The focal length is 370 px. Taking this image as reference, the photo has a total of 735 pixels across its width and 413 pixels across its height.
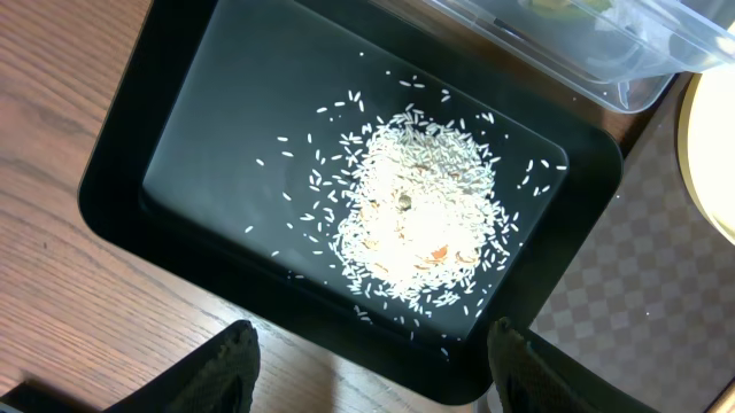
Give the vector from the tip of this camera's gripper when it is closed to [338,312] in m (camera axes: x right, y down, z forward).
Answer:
(-0.021, 0.039, 0.163)

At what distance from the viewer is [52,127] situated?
0.25m

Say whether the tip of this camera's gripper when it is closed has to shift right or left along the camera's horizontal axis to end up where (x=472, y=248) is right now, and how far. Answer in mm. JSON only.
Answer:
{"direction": "right", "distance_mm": 69}

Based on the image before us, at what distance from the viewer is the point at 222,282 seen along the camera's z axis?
0.762 feet

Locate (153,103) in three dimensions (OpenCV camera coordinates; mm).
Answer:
(-133, -64, 227)

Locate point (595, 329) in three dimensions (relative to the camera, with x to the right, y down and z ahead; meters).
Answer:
(0.159, 0.087, 0.261)

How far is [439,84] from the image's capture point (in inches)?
9.26

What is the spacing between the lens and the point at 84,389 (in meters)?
0.28

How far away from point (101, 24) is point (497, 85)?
254 millimetres

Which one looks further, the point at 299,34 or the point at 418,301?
the point at 418,301

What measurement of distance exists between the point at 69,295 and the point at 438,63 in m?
0.30

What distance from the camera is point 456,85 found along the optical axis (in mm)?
234

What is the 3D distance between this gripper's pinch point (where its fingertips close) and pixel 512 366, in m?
0.04

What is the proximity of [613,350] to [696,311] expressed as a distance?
61 millimetres

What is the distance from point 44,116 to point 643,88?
15.36 inches

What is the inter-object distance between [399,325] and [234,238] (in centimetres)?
12.9

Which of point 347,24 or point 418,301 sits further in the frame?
point 418,301

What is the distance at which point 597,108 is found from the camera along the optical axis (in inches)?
9.33

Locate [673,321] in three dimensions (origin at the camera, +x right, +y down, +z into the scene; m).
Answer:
(0.212, 0.080, 0.259)

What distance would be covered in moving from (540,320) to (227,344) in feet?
0.79

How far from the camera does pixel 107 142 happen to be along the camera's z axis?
21.2 centimetres

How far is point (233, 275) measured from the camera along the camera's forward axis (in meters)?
0.25

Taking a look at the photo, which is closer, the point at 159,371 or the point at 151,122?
the point at 151,122

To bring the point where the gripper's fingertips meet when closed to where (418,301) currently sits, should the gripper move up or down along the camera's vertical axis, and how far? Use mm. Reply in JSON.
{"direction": "down", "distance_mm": 32}

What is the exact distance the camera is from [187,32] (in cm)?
22.4
